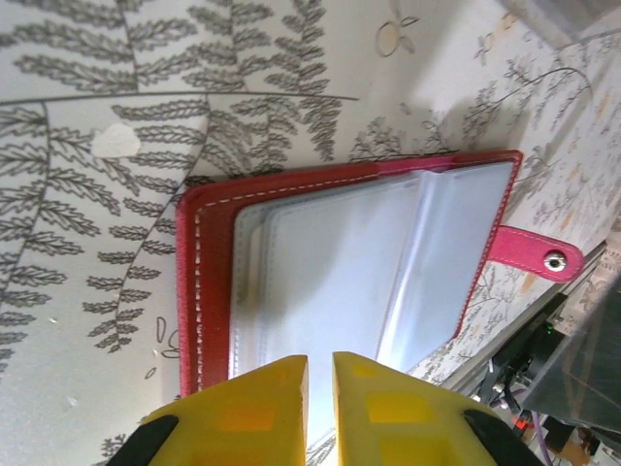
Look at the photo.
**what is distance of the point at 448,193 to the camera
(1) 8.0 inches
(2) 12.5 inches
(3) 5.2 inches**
3

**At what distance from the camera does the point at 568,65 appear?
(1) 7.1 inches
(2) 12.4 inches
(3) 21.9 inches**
1

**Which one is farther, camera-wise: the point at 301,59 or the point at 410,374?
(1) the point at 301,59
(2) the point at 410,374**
2

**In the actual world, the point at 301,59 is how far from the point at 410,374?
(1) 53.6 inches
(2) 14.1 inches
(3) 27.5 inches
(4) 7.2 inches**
4

